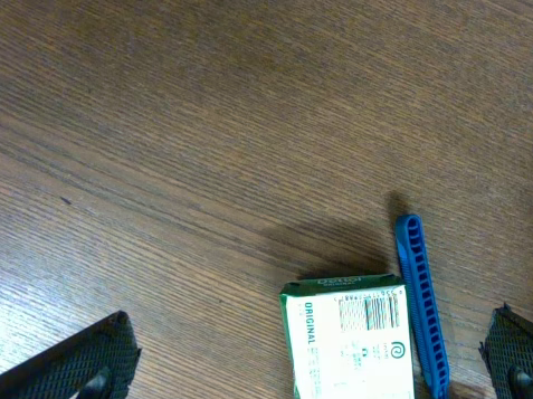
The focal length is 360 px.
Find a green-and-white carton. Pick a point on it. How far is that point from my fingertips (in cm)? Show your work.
Where the fingertips would meet: at (310, 330), depth ≈ 9.5 cm
Green-and-white carton: at (346, 325), depth ≈ 15.4 cm
Forward = object depth - fingertip depth = 15.4 - 9.5 = 5.9 cm
Right of the fingertips ≈ 1.5 cm
Down from the fingertips ≈ 1.9 cm
Total distance = √(forward² + right² + down²) = √(5.9² + 1.5² + 1.9²) = 6.4 cm
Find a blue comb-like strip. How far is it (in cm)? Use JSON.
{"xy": [408, 225], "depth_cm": 17.5}
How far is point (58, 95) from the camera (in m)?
0.180
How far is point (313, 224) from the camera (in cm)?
18.2
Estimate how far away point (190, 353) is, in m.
0.182
